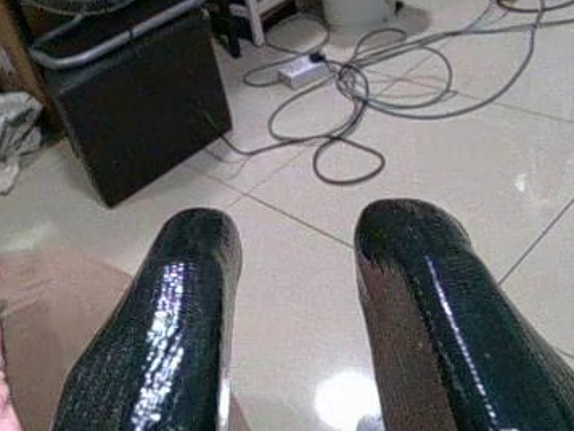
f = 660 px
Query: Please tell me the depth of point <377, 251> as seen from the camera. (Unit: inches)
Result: Around 3.5 inches.
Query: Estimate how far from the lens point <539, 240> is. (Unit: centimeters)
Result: About 113.8 centimeters.
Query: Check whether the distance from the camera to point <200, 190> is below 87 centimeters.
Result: No.
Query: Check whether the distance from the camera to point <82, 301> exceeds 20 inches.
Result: Yes.
